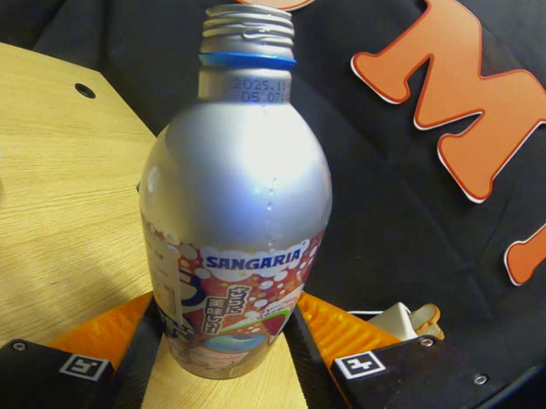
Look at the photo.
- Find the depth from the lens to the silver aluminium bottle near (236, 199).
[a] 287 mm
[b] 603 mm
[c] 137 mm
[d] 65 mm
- d
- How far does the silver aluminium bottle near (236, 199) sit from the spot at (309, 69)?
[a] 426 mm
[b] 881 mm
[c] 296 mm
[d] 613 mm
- a
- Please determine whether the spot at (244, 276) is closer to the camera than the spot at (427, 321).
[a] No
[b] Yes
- b
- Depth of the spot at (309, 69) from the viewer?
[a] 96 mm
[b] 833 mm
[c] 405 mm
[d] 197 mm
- c
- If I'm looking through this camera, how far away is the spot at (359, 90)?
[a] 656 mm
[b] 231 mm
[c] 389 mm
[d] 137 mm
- c
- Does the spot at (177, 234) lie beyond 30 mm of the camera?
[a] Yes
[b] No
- a
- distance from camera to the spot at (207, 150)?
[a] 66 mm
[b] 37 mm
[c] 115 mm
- a
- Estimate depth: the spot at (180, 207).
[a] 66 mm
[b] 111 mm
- a
